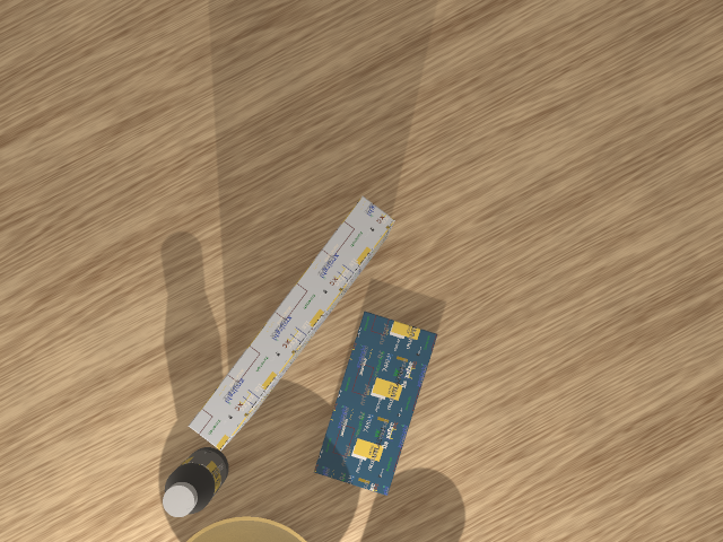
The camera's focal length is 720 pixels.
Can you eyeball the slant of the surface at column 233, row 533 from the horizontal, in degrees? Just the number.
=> 58
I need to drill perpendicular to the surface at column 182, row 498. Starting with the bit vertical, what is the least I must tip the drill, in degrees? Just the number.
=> 0
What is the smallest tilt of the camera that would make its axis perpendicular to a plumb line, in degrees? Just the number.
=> 88
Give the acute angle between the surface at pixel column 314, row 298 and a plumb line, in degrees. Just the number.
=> 90
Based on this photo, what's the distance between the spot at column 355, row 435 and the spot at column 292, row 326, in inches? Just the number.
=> 8.7
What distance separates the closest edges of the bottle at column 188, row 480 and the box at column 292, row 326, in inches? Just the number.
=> 2.2
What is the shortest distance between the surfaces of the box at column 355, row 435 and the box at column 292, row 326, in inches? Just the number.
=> 1.2
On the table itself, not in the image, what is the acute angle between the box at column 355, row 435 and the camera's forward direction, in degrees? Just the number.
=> 18
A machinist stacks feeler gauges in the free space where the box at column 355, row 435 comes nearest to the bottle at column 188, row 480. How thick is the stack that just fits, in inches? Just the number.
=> 3.8
